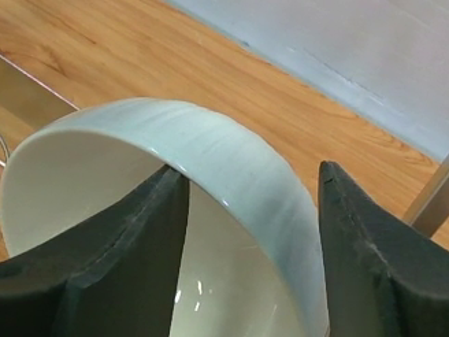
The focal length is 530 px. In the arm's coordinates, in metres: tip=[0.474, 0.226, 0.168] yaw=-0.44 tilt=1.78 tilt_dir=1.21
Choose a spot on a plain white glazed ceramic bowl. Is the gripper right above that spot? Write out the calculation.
Plain white glazed ceramic bowl: pixel (249, 313)
Going straight down, the gripper lands at: (252, 173)
Error right in the image ≈ 0.021 m
Error up in the image ≈ -0.001 m
Image right, in the arm's axes = (cos(yaw), sin(yaw)) = (cos(-0.44), sin(-0.44)) = (0.905, -0.426)
Image up, in the arm's axes = (-sin(yaw), cos(yaw)) = (0.426, 0.905)
Move = error right * image right + error up * image up = 0.021 * (0.905, -0.426) + (-0.001) * (0.426, 0.905) = (0.019, -0.010) m
Goal = tip + move = (0.474, 0.226) + (0.019, -0.010) = (0.493, 0.216) m
Length of the move = sqrt(0.019^2 + (-0.010)^2) = 0.021 m
Lined up (within 0.02 m)? 0.021 >= 0.02, so no
